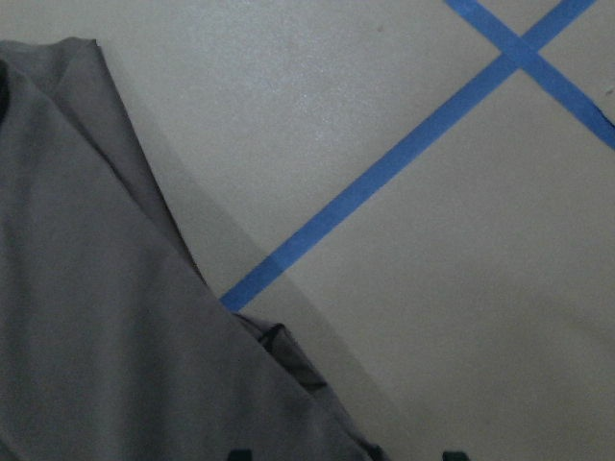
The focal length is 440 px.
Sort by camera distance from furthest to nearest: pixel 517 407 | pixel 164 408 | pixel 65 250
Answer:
1. pixel 65 250
2. pixel 164 408
3. pixel 517 407

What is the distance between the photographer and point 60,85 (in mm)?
229

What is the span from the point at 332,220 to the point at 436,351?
6.9 centimetres

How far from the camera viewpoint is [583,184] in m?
0.180

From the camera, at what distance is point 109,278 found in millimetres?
206

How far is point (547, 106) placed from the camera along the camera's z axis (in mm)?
188

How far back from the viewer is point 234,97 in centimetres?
21.4

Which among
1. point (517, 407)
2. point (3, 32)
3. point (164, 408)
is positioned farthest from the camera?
point (3, 32)

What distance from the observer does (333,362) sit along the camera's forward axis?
0.186 meters

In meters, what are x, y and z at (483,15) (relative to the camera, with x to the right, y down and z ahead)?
(0.079, -0.096, 0.200)

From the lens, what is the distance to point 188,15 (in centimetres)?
22.7

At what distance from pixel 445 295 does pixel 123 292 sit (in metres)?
0.142

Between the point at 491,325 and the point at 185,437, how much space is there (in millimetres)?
136

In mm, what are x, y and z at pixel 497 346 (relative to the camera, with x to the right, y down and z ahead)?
(75, 46, 176)

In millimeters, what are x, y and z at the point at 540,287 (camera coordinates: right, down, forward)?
(92, 23, 176)

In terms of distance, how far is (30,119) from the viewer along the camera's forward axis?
228 mm

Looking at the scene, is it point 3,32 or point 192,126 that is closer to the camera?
point 192,126

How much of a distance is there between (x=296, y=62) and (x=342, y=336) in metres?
0.129

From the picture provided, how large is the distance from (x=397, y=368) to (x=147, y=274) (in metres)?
0.117

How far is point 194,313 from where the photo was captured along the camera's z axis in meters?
0.196

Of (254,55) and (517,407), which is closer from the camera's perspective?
(517,407)

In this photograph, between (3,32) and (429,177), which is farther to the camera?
(3,32)

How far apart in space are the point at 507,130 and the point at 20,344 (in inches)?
9.53
